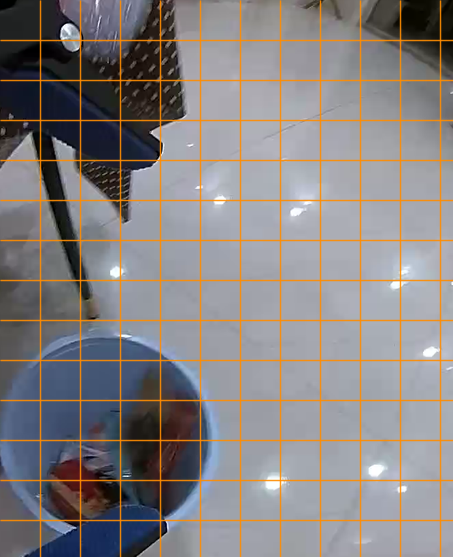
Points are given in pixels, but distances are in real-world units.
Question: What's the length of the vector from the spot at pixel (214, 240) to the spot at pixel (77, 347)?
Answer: Roughly 0.643 m in a straight line.

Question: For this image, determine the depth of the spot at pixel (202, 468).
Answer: Estimated at 0.415 m.

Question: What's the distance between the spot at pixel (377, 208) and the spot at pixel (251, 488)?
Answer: Best guess: 1.050 m.

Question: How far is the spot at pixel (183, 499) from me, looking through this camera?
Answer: Its depth is about 0.387 m.

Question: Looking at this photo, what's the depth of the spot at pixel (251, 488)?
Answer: That's 0.685 m.

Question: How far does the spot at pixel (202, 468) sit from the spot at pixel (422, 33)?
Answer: Somewhere around 5.754 m.

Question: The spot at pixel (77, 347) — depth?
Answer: I'd say 0.467 m.

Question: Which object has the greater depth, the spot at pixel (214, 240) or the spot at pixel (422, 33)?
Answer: The spot at pixel (422, 33) is more distant.

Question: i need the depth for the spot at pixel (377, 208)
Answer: Approximately 1.380 m.

